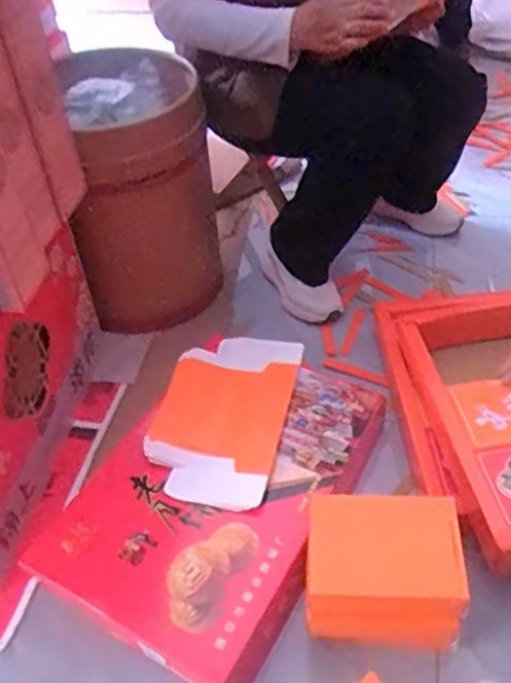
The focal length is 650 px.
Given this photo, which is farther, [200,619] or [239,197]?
[239,197]

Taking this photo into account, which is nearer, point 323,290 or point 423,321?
point 423,321

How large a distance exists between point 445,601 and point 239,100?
0.83 m

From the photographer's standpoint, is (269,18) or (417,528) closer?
(417,528)

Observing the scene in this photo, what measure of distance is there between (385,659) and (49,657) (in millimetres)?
426

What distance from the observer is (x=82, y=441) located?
1.09 m

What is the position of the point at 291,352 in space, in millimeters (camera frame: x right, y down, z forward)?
(57, 17, 1032)

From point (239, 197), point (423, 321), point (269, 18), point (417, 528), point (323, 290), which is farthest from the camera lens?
point (239, 197)

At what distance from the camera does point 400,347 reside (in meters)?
1.05

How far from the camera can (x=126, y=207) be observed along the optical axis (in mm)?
1025

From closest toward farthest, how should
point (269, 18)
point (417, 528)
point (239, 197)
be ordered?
point (417, 528), point (269, 18), point (239, 197)

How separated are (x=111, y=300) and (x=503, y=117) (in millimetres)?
1059

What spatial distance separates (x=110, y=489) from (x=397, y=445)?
0.45 meters

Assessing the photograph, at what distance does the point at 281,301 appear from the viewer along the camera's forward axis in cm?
120.6

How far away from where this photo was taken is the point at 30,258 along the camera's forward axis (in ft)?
2.50

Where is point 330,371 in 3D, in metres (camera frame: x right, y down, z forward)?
(0.121, 0.048, 1.046)

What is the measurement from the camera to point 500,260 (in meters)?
1.23

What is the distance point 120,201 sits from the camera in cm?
100.9

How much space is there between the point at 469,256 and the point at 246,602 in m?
0.79

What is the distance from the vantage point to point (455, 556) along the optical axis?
69.1 centimetres

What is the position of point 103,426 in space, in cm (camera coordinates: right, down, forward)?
(-25.4, 14.2, 110.2)

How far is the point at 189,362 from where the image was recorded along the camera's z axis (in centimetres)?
101.4

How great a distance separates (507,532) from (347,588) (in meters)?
0.20
